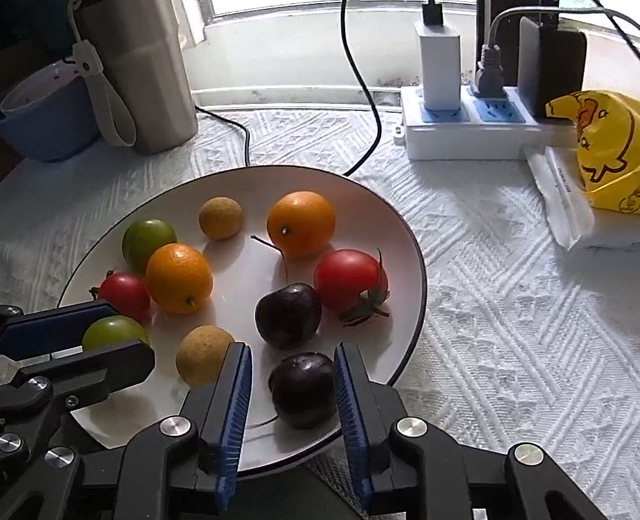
**Need depth of point [620, 247] from the camera. A rough figure will do. Tell me briefly.**
Estimated at 17 centimetres.

**Report the point-to-point distance between point [554, 245] and point [562, 413]. A rough figure will do. Tell me briefly.**
Roughly 10 centimetres in a straight line.

**what is distance of point [562, 413] to the camera
A rough figure will do. Tell me briefly.**
Depth: 13 centimetres.

**Checking: how far is point [554, 245] from my camera right now? A rough figure will do. Tell me briefly.**
That's 19 centimetres.

**What's the z-distance of point [394, 501] from the camera? A rough figure will do. Tell me briefly.**
It's about 7 centimetres away.

